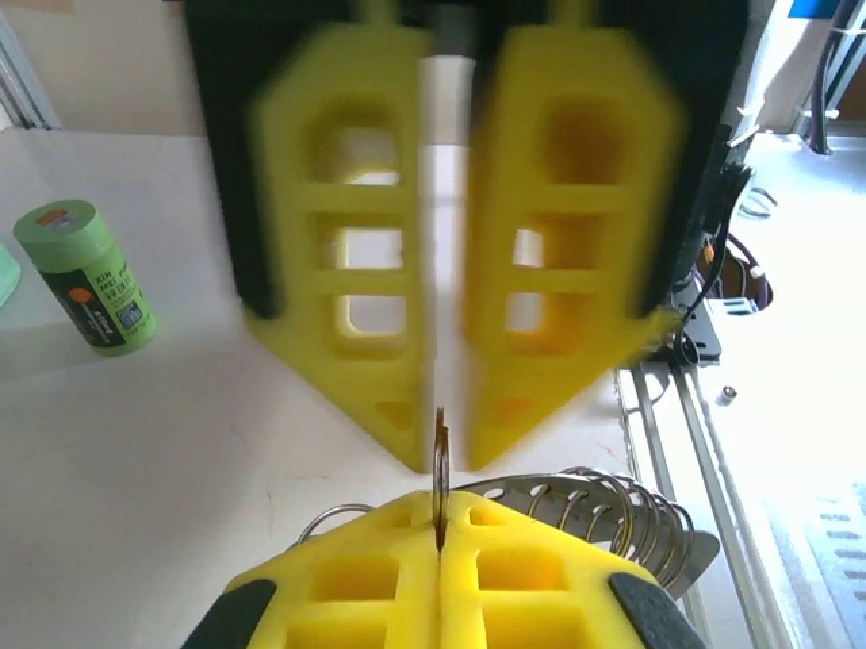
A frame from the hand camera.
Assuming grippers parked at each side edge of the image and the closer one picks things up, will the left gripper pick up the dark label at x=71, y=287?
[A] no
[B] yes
B
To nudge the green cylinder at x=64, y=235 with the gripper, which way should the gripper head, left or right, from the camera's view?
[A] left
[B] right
A
